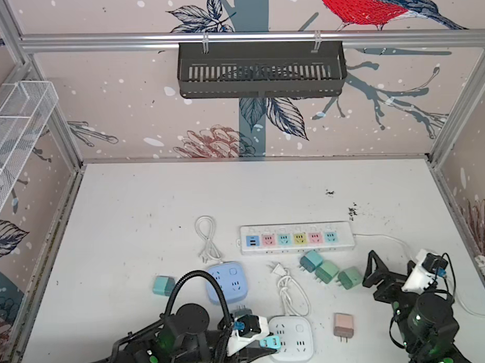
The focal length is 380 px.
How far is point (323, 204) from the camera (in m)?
1.129
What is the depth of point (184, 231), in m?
1.060
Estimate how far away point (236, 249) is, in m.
1.015
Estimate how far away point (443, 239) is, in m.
1.032
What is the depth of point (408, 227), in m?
1.059
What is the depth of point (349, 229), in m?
1.029
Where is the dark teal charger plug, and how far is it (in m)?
(312, 259), 0.969 m
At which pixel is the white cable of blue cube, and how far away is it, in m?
(205, 225), 1.065 m
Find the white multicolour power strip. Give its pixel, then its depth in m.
(298, 238), 1.006 m
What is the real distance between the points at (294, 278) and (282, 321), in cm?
12.8
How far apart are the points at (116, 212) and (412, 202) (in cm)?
86.9
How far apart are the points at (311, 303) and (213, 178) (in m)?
0.494
